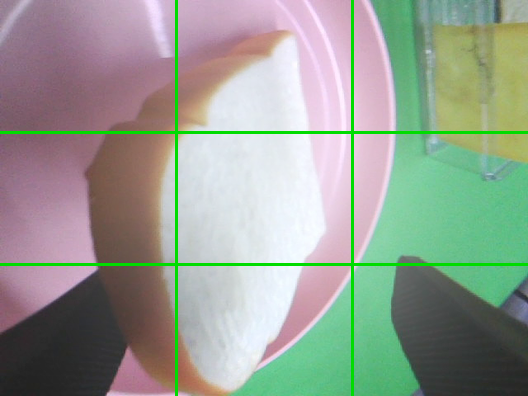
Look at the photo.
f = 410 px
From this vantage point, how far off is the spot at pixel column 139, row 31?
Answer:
The depth is 15.6 centimetres.
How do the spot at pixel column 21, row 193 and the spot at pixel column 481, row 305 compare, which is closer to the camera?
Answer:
I'd say the spot at pixel column 481, row 305.
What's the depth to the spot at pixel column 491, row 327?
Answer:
Estimated at 8.0 centimetres.
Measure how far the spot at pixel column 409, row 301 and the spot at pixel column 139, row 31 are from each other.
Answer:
approx 13.2 centimetres
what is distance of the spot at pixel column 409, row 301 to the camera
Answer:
Roughly 11.0 centimetres.
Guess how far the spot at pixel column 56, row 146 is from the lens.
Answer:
Somewhere near 14.3 centimetres.
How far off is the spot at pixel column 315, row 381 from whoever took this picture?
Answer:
About 28.6 centimetres.
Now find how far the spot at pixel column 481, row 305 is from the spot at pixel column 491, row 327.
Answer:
About 1.0 centimetres, straight-line.
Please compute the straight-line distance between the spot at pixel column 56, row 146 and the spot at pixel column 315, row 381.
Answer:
The distance is about 23.6 centimetres.
